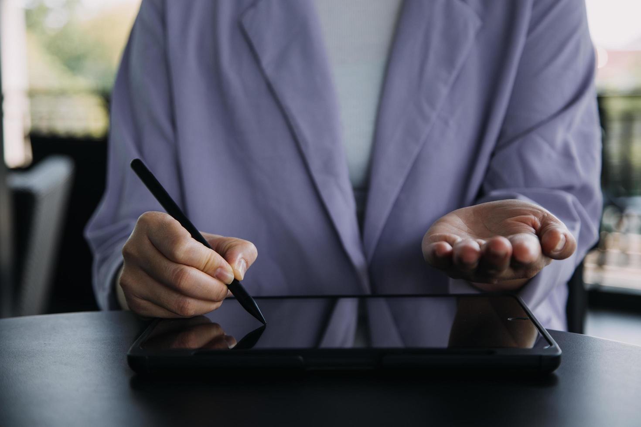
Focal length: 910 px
please estimate depth for the black stylus pen near <192, 230>
Measure in millimetres.
573 mm

Tell me the actual length of the tablet near <352, 335>. Measure in millimetres.
228 mm

Can you tell how far the tablet near <352, 335> is from the camera? Measure in millimetres.
505 mm

